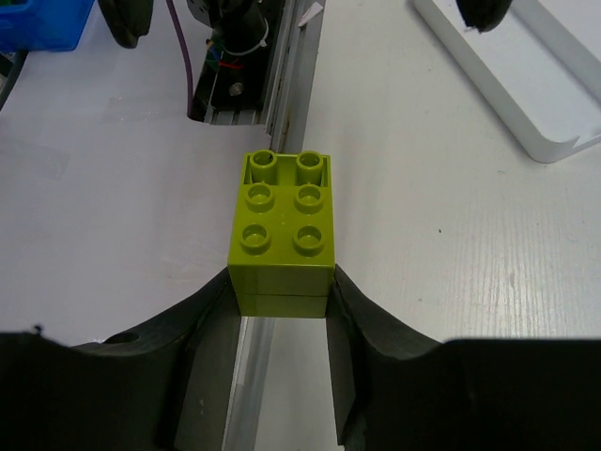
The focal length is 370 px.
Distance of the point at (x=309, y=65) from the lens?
About 45.9 cm from the camera.

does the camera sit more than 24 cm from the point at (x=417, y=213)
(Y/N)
Y

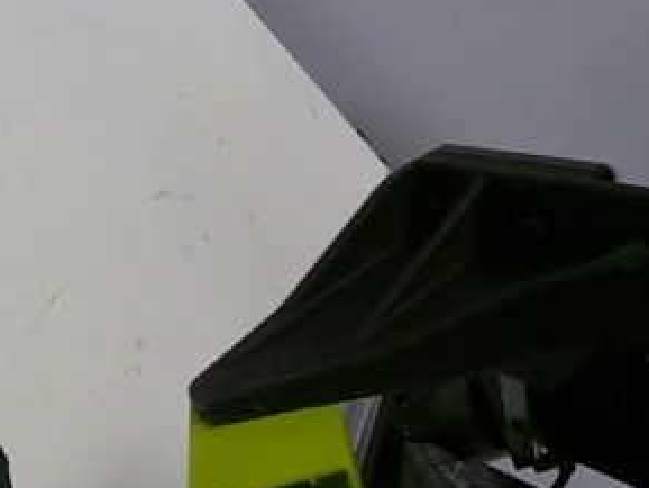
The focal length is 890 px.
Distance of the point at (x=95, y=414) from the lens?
About 40.8 cm from the camera.

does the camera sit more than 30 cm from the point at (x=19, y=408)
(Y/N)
Y

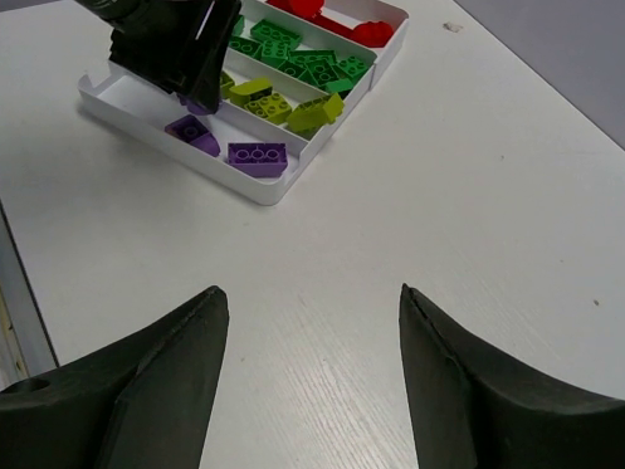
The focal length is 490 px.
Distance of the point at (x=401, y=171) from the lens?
About 57.7 cm from the camera.

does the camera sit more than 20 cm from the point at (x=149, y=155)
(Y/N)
Y

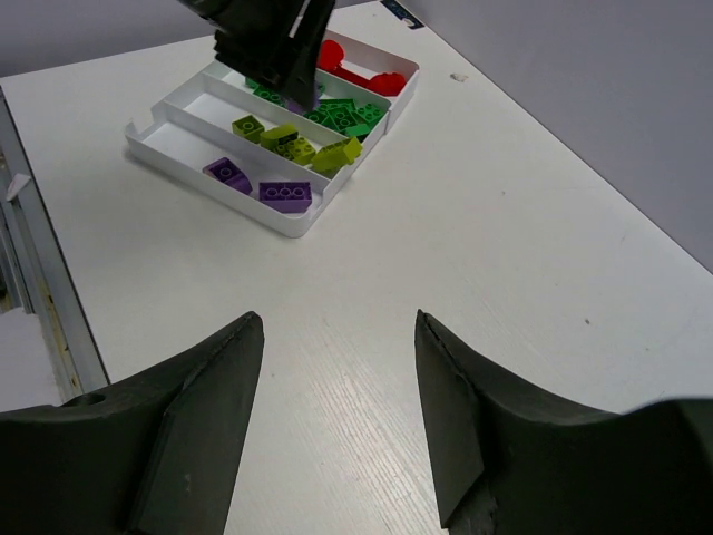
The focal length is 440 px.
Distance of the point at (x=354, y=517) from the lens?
About 37.6 cm from the camera.

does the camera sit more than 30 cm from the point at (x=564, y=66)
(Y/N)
Y

